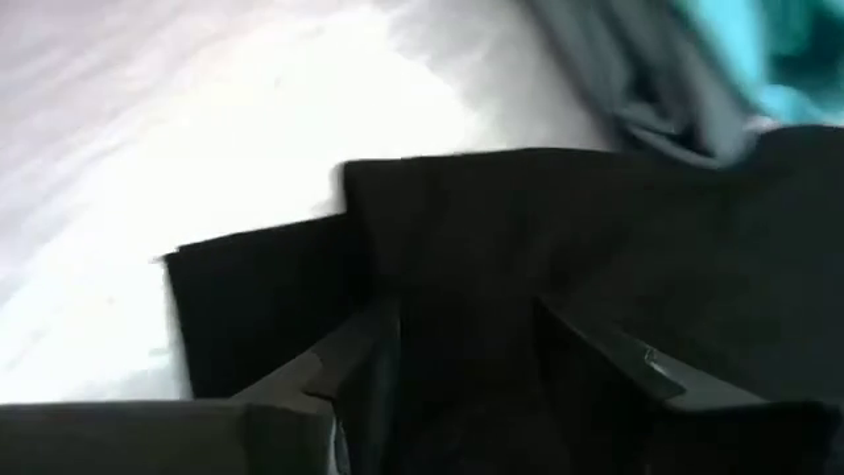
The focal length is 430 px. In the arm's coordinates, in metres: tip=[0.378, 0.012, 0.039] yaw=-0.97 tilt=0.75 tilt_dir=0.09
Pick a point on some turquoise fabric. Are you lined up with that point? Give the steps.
Turquoise fabric: pixel (772, 38)
Going straight down, the gripper lands at: (422, 326)
Offset right in the picture ≈ 0.101 m
Offset up in the picture ≈ 0.093 m
Picture right, in the arm's axes = (cos(yaw), sin(yaw)) = (cos(-0.97), sin(-0.97)) = (0.565, -0.825)
Picture up, in the arm's axes = (-sin(yaw), cos(yaw)) = (0.825, 0.565)
Move = offset right × picture right + offset up × picture up = 0.101 × (0.565, -0.825) + 0.093 × (0.825, 0.565) = (0.134, -0.031) m
Goal = tip + move = (0.378, 0.012) + (0.134, -0.031) = (0.512, -0.019) m
Length of the move = √(0.134² + (-0.031)²) = 0.138 m
Lined up (within 0.02 m)? 0.138 ≥ 0.02, so no
